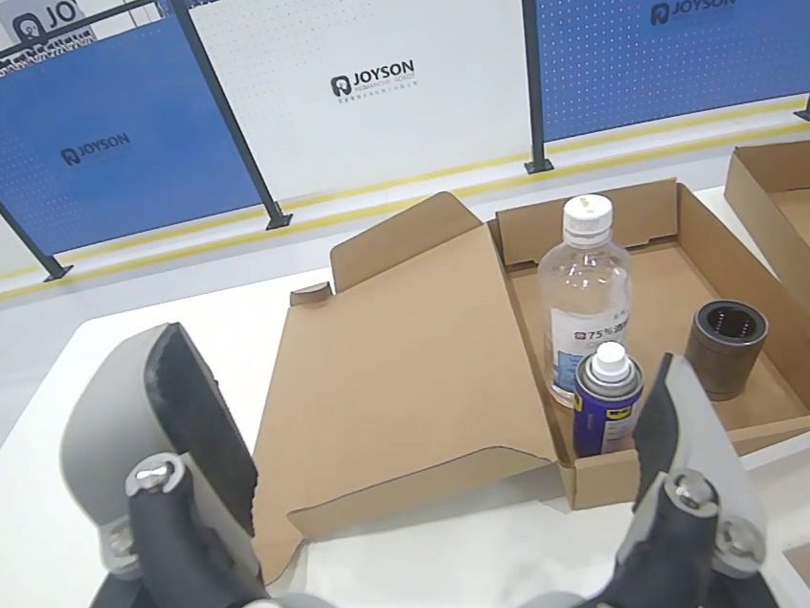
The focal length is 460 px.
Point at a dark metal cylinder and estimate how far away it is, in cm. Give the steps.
Pixel: (727, 348)
Edges: (689, 335), (754, 362)
Size in pixels = sqrt((754 - 689)**2 + (362 - 335)**2) = 70 px
Real size ~ 5.0 cm
Depth = focal length * real size / size in pixels = 460 * 5.0 / 70 = 32.9 cm
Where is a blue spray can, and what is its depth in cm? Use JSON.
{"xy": [605, 403], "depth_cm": 29.8}
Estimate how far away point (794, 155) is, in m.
0.52
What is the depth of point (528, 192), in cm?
220.4
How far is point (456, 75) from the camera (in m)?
2.15
